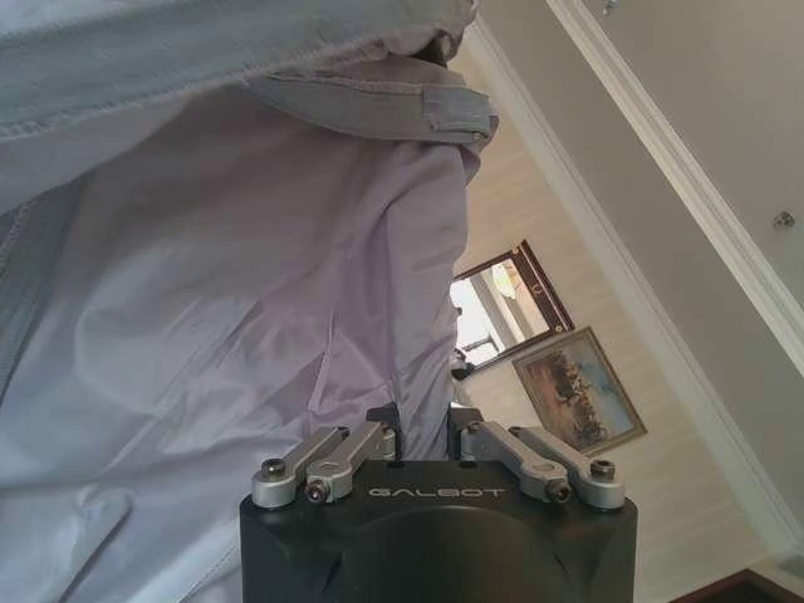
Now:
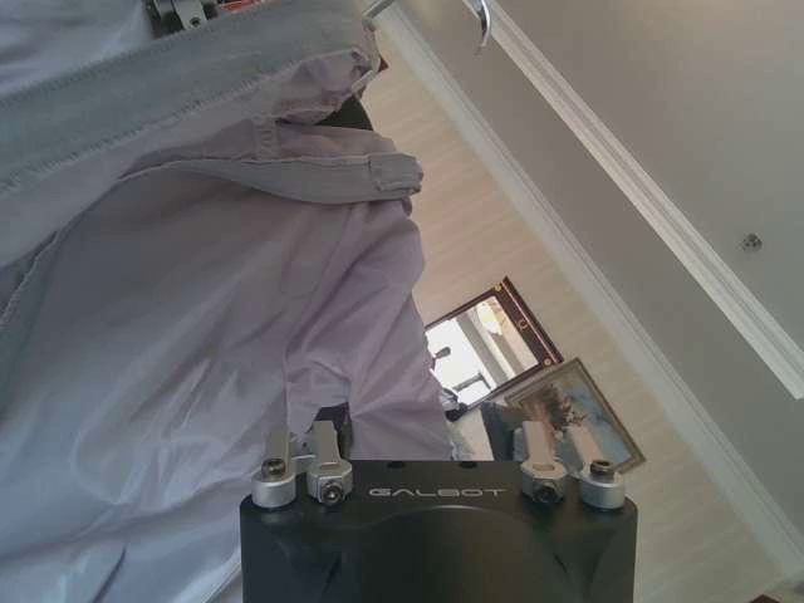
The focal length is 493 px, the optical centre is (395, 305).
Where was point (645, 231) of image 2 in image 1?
[672, 203]
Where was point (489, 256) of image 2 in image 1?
[509, 218]
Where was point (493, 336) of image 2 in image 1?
[506, 299]
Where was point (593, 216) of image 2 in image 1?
[620, 184]
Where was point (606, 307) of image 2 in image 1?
[623, 278]
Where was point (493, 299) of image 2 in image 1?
[509, 262]
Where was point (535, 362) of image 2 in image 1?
[546, 328]
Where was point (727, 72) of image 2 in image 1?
[785, 33]
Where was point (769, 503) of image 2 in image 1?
[765, 483]
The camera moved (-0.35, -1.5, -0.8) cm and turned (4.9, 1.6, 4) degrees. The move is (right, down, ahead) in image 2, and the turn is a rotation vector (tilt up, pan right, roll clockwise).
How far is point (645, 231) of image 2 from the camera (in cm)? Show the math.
Match in image 1: (672, 203)
Lens distortion: small
With the camera's turn undone = (672, 203) rotated by (-4.9, -1.6, -4) degrees = (644, 230)
Shift in x = 644 - 645 = -1 px, too small to triangulate
Estimated depth: about 294.6 cm
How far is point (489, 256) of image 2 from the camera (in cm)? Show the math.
Match in image 1: (509, 218)
Lens distortion: small
With the camera's turn undone = (509, 218) rotated by (-4.9, -1.6, -4) degrees = (489, 254)
Shift in y = 254 - 256 = -2 px, too small to triangulate
Estimated depth: about 393.1 cm
